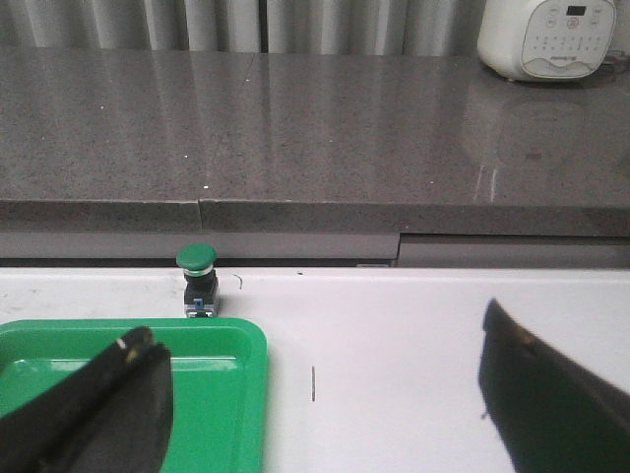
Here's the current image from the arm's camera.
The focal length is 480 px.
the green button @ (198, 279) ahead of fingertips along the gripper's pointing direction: 0.326m
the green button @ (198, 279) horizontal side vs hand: Left
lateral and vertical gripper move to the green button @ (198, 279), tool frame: 0.116m to the left, 0.144m down
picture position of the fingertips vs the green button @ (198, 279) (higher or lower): Lower
